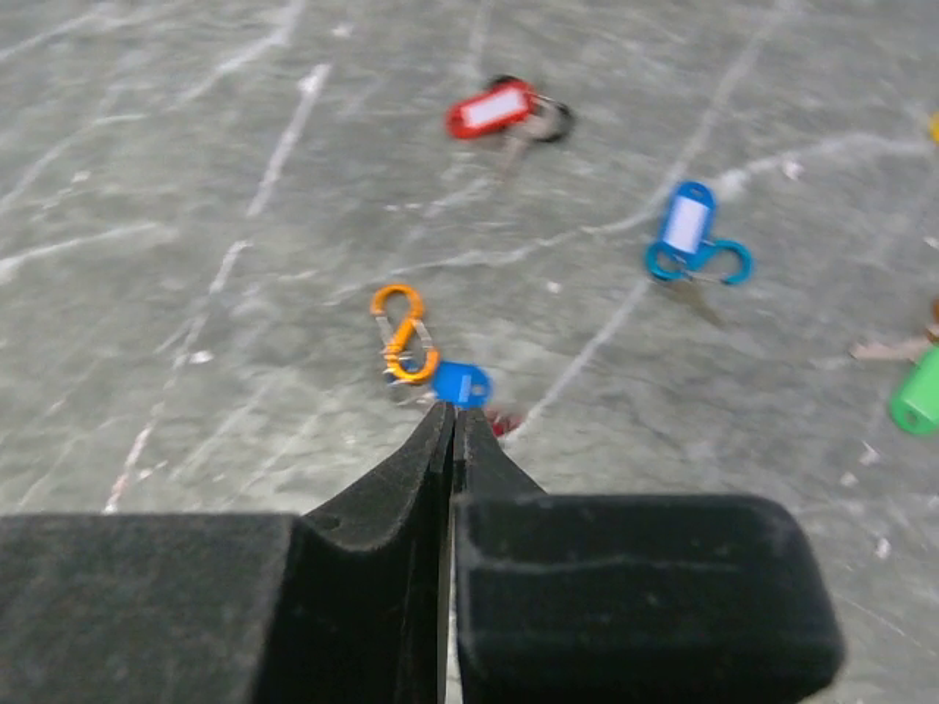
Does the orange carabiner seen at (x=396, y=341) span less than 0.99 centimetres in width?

No.

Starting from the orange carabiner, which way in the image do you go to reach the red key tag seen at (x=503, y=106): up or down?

up

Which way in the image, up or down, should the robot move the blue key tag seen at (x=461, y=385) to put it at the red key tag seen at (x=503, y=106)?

up

